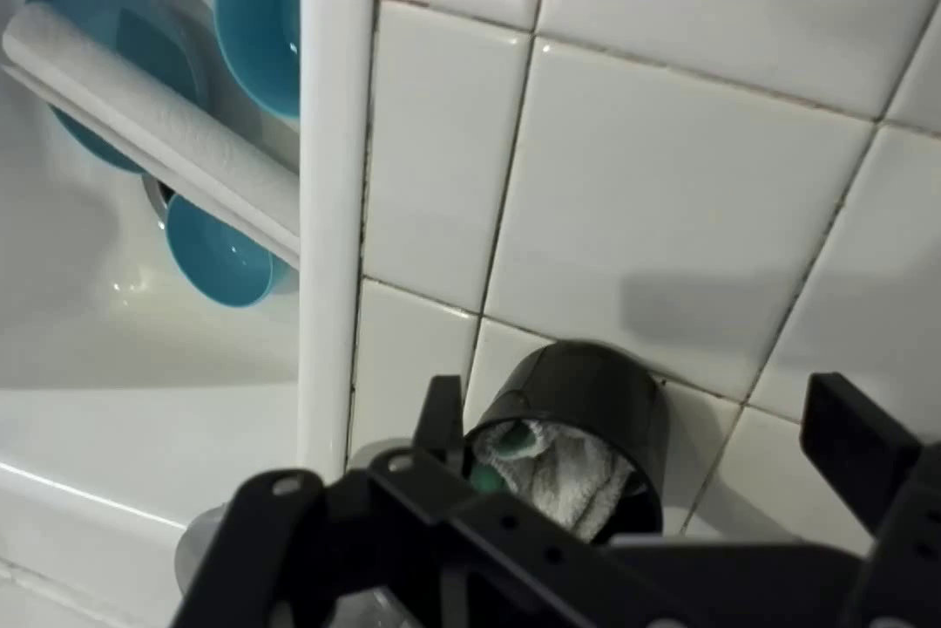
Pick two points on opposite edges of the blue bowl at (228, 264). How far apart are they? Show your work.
Real size ≈ 9.5 cm
Opposite edges: (165, 225), (268, 293)
Size in pixels = √((268 - 165)² + (293 - 225)²) = 123 px
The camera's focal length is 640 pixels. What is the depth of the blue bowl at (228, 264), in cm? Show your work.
Distance from the camera = focal length · real size / size in pixels = 640 · 9.5 / 123 = 49.4 cm
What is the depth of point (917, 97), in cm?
18.9
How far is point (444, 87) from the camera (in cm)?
23.0
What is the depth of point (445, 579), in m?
0.097
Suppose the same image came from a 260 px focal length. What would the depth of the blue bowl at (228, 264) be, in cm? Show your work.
Distance from the camera = focal length · real size / size in pixels = 260 · 9.5 / 123 = 20.1 cm
